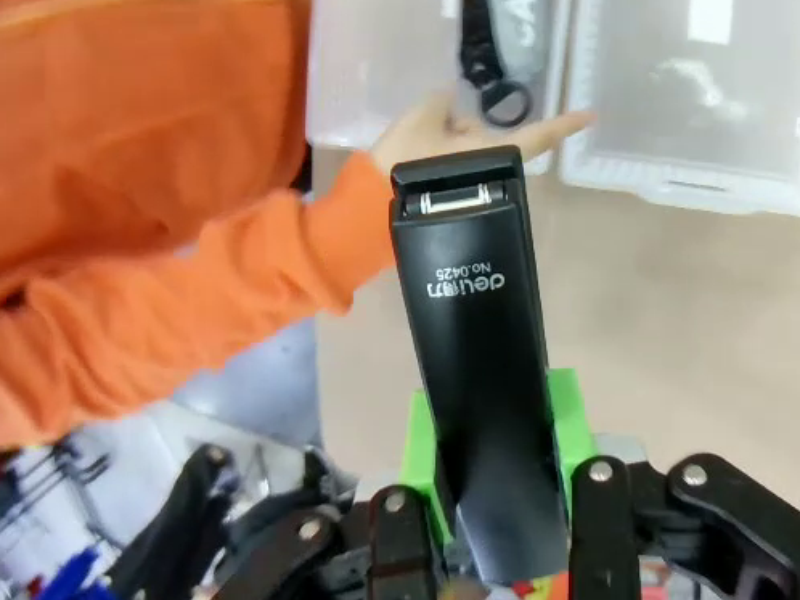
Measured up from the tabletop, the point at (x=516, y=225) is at 404 mm.
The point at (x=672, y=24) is 0 mm above the tabletop.
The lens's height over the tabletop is 511 mm.
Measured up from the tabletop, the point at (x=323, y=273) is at 243 mm.
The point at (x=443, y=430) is 410 mm above the tabletop.
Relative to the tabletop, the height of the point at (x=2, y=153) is 300 mm.
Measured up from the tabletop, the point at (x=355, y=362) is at 0 mm.
